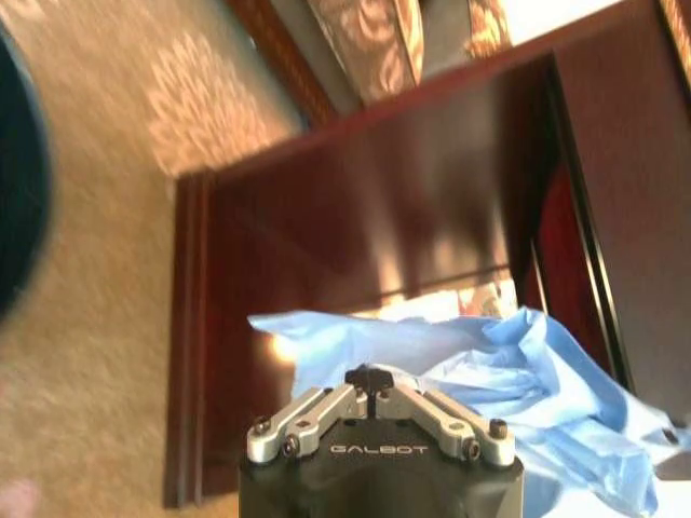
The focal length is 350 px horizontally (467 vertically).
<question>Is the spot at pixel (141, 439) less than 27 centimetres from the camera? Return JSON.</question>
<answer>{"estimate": false}</answer>
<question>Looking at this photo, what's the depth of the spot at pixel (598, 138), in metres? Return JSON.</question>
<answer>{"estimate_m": 0.459}</answer>
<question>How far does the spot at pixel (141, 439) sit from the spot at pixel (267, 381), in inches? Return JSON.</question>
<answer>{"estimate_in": 9.9}</answer>
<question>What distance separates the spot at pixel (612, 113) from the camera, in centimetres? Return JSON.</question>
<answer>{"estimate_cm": 45.8}</answer>
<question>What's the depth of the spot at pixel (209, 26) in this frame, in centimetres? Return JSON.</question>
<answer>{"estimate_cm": 84.3}</answer>
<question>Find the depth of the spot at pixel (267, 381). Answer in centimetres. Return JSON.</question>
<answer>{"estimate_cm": 73.7}</answer>
